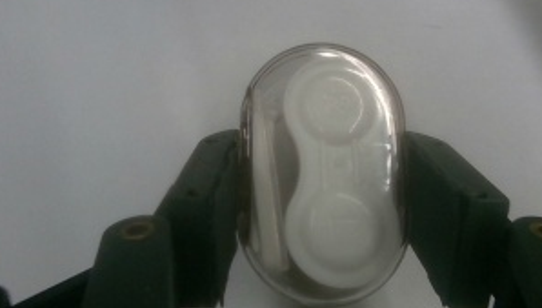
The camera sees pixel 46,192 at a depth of 0.132 metres.
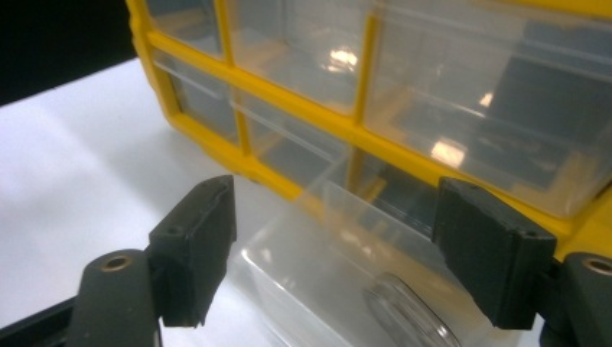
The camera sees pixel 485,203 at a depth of 0.082 metres.
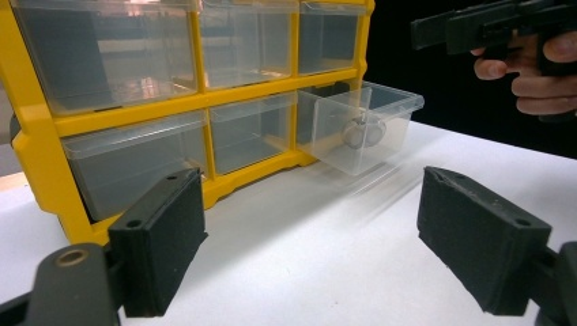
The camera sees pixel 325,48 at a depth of 0.374 metres.
